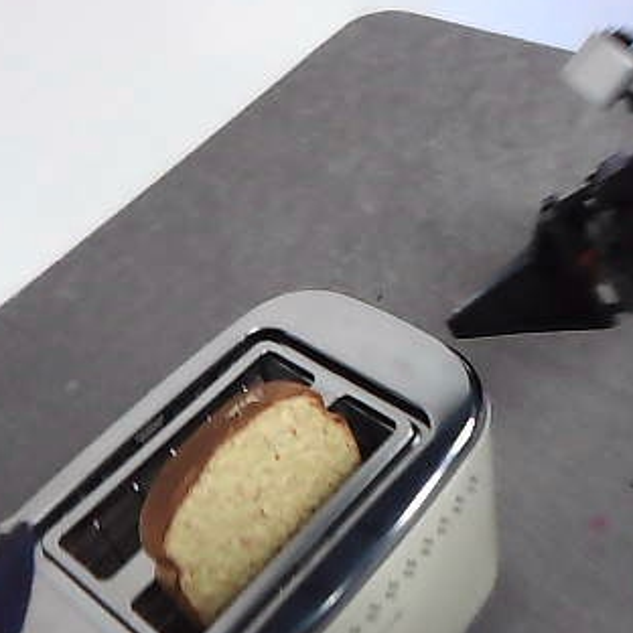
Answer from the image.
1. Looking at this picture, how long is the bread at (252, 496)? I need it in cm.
It's about 10.4cm long.
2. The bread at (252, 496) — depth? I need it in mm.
The camera is 396mm from the bread at (252, 496).
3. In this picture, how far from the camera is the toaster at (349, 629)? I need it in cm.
It's 39.8cm away.
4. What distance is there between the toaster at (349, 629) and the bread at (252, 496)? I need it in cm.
Estimated: 7.2cm.
